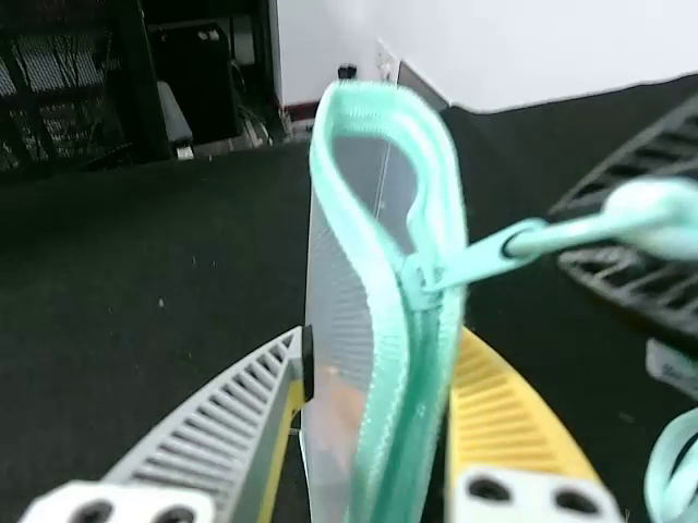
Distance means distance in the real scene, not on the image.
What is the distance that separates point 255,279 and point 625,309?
1.160 ft

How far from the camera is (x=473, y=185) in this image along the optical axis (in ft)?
1.601

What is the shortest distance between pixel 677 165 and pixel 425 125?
5.8cm

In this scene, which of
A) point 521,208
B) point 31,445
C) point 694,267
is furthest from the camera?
point 521,208

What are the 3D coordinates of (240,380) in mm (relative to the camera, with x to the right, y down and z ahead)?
(-25, 28, 113)

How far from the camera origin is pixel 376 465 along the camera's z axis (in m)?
0.106

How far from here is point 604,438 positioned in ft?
0.988

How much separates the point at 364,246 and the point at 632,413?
0.918ft

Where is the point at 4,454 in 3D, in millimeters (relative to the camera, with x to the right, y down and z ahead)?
(-228, 129, 326)

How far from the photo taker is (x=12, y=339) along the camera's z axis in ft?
1.300

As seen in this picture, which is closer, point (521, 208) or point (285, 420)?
point (285, 420)

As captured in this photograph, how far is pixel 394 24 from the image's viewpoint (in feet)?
4.614

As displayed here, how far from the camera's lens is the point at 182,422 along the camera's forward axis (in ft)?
0.315

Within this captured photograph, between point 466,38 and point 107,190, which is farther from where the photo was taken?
point 466,38

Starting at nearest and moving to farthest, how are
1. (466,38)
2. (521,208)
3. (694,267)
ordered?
1. (694,267)
2. (521,208)
3. (466,38)

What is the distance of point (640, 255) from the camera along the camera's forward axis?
0.308ft

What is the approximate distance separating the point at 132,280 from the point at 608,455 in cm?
38.2

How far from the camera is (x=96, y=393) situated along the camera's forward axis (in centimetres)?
35.3

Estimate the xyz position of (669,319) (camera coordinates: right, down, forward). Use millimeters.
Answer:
(55, 10, 85)

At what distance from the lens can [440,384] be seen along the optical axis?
0.109 m

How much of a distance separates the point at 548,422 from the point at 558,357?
276 mm

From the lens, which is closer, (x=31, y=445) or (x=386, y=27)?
(x=31, y=445)

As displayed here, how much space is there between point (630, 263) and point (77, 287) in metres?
0.445
